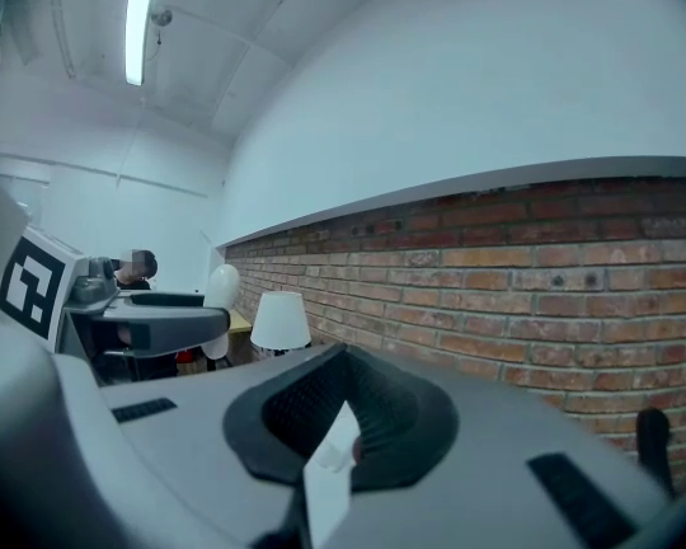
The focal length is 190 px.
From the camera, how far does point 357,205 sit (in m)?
0.587

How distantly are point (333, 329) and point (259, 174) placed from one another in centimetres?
112.1

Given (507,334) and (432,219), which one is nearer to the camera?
(507,334)

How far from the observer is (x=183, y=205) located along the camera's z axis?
6.146ft

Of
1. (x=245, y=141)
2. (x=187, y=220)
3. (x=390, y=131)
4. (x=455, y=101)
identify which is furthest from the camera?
(x=187, y=220)

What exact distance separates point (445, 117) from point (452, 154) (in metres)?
0.116

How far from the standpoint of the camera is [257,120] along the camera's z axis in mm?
1502

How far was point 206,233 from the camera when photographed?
2125 mm

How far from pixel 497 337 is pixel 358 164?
2.044 ft

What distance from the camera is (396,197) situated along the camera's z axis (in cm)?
49.7

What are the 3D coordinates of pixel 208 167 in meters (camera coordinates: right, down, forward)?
(-1.780, -1.351, 2.011)

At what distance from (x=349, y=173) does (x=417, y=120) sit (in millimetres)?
260

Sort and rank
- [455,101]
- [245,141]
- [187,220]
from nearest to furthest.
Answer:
[455,101], [245,141], [187,220]

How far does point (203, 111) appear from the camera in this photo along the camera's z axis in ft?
4.954

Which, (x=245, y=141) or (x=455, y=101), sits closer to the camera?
(x=455, y=101)

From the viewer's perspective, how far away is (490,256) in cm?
40.3

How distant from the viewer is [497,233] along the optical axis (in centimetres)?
38.9

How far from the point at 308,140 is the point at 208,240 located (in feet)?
6.834

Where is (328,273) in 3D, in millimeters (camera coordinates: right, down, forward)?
(-64, -2, 831)

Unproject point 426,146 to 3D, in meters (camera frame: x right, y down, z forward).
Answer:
(0.204, -0.313, 0.386)

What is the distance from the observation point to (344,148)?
588mm

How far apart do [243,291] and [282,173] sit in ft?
3.735

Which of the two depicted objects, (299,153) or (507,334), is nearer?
(507,334)
